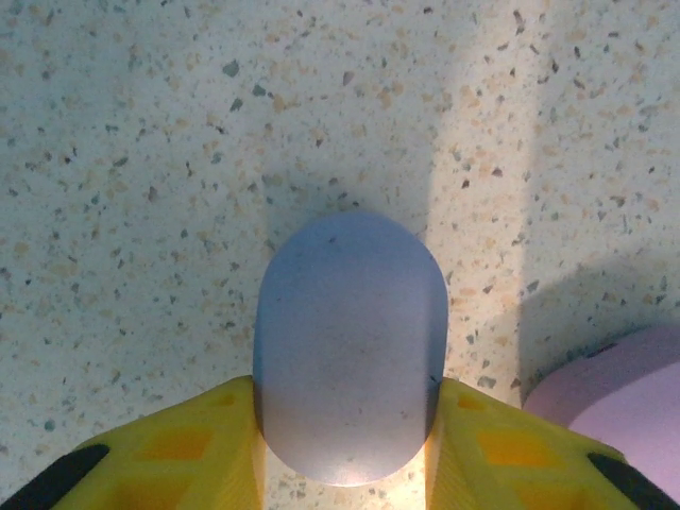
distance from camera to the spot at 239,271: 11.0 centimeters
viewer distance to the spot at 438,106: 10.4 centimeters
the spot at 225,227 → the spot at 421,315 length: 5.6 centimeters
camera depth of the spot at 435,97: 10.4 centimeters
the spot at 652,473 distance to camera: 8.5 centimeters
